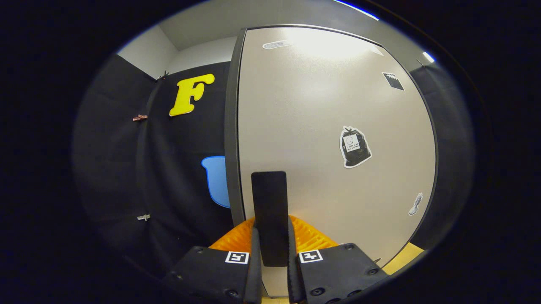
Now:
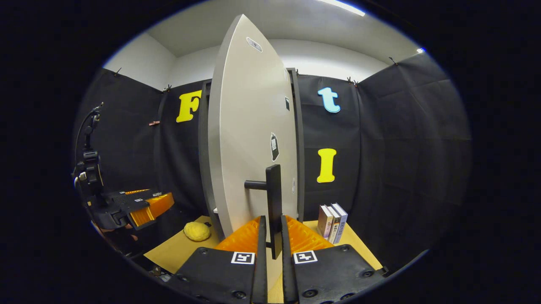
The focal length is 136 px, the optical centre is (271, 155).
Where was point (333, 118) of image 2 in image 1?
hidden
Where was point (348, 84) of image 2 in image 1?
hidden
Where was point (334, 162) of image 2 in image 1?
hidden
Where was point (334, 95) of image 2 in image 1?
hidden
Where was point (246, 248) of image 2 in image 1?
on the gripper
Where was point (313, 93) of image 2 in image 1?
hidden
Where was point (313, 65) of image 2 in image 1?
hidden
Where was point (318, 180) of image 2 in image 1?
hidden
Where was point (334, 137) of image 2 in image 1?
hidden
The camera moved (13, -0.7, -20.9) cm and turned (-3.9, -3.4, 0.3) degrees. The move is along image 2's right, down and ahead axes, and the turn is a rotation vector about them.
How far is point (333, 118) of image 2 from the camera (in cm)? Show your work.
In image 1: hidden, so can't triangulate
Depth by eye ≈ 91.3 cm
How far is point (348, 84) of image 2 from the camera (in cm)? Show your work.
In image 1: hidden, so can't triangulate
Depth by eye ≈ 91.7 cm
